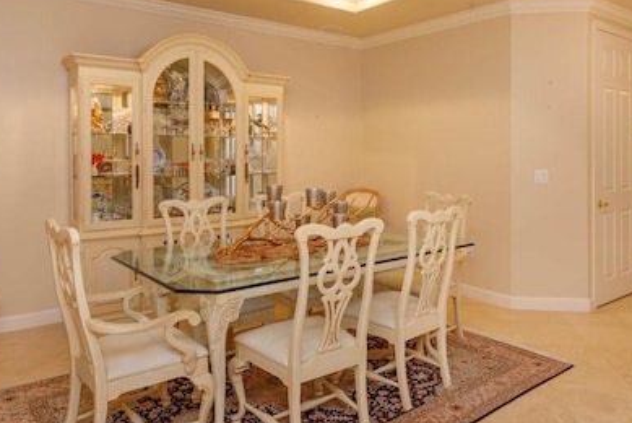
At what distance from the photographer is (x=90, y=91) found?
3.87 metres

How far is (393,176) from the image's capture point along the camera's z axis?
558 centimetres

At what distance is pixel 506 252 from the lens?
4576 mm

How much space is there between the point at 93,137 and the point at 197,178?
0.81m

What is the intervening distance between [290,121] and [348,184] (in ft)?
3.22

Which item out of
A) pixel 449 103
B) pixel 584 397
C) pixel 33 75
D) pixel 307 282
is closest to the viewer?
pixel 307 282

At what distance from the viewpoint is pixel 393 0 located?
4315 mm

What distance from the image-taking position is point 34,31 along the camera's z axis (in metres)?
3.95

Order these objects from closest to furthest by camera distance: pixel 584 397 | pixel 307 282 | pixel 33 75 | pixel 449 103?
pixel 307 282 → pixel 584 397 → pixel 33 75 → pixel 449 103

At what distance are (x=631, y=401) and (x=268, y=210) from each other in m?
2.12

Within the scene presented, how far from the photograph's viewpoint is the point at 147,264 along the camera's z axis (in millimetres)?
2797

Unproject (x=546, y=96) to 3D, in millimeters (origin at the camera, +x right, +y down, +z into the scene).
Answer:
(1865, -926, 4353)

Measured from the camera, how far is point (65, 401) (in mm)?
2942

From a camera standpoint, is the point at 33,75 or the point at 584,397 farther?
the point at 33,75

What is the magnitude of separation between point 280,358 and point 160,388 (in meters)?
0.89

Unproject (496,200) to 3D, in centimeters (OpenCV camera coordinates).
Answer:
(152, -9, 462)

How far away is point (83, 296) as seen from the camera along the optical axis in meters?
2.14

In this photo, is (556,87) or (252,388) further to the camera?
(556,87)

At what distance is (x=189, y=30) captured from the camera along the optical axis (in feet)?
15.2

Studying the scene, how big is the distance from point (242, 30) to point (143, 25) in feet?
3.00

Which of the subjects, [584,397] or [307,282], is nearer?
[307,282]

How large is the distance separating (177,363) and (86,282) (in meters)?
1.95

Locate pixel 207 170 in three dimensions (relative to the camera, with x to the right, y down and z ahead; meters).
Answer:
(-0.87, -0.34, 4.51)
